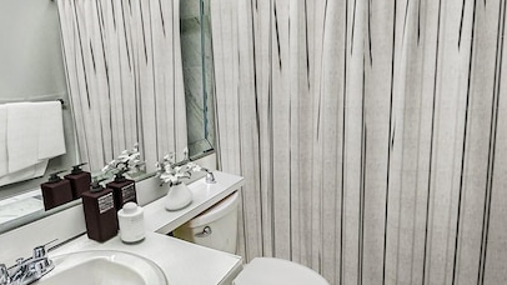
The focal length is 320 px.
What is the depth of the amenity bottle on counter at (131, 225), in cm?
102.5
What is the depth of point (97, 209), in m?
1.04
